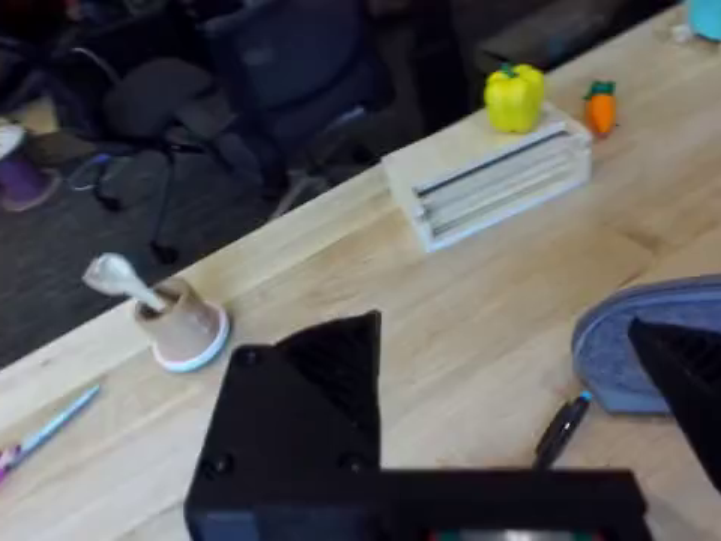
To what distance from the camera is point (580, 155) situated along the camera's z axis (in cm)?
54.3

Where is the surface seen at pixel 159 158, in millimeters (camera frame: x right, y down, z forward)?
(-838, -469, 2337)

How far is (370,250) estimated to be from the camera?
56.2 centimetres

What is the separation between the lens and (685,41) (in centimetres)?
59.6

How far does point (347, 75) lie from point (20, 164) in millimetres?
1685

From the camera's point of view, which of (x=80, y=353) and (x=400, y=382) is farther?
(x=80, y=353)

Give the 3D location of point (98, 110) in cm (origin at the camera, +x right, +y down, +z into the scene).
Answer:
(-89.9, -54.9, 192.6)

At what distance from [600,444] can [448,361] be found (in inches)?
5.21

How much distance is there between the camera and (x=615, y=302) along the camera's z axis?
37.0 cm

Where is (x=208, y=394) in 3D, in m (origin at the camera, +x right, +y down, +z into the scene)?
(-0.143, 0.116, 0.519)

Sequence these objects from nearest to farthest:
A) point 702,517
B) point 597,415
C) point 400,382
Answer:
point 702,517
point 597,415
point 400,382

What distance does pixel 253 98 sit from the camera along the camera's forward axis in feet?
4.498

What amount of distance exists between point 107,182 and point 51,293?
56.4 centimetres

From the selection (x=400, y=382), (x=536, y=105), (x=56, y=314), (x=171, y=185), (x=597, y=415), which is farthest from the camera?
(x=171, y=185)

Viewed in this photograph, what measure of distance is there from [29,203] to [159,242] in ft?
2.879

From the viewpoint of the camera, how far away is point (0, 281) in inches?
86.21

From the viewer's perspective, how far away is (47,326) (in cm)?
194.5

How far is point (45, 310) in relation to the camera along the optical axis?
78.94 inches

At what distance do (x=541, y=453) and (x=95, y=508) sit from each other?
384 millimetres

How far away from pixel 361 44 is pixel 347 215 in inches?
41.44

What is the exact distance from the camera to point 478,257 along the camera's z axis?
0.513m

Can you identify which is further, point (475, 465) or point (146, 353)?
point (146, 353)
